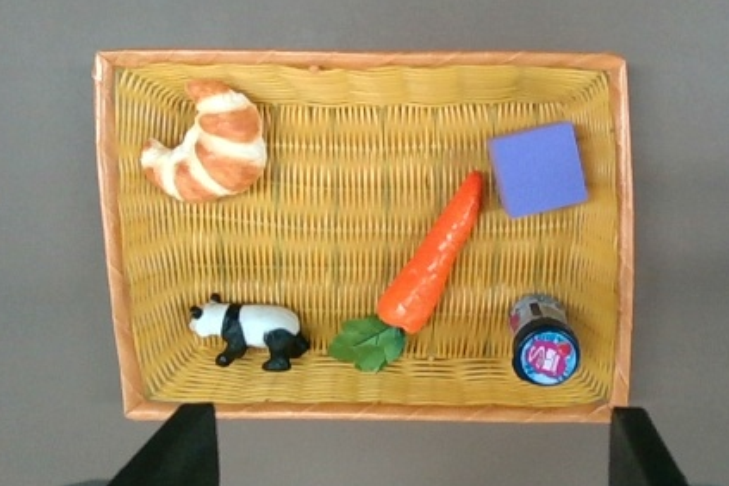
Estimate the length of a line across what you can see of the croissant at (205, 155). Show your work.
Physical span ≈ 9.6 cm
Edges: (177, 198), (246, 96)
Span in the image = √((246 - 177)² + (198 - 96)²) = 123 px
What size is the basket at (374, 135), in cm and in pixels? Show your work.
Physical span ≈ 39.4 cm
Edges: (106, 234), (632, 237)
Span in the image = √((632 - 106)² + (237 - 234)²) = 526 px
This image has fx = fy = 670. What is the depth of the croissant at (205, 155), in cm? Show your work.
Depth = focal length · physical span / span in the image = 670 · 9.6 / 123 = 52.3 cm
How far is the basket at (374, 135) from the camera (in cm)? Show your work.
Depth = focal length · physical span / span in the image = 670 · 39.4 / 526 = 50.2 cm
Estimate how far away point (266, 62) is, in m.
0.49
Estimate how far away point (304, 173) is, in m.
0.55
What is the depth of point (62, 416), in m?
0.58
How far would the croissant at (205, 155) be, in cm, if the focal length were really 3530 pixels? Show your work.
Depth = focal length · physical span / span in the image = 3530 · 9.6 / 123 = 275.5 cm
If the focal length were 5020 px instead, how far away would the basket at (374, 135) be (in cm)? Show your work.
Depth = focal length · physical span / span in the image = 5020 · 39.4 / 526 = 376.0 cm
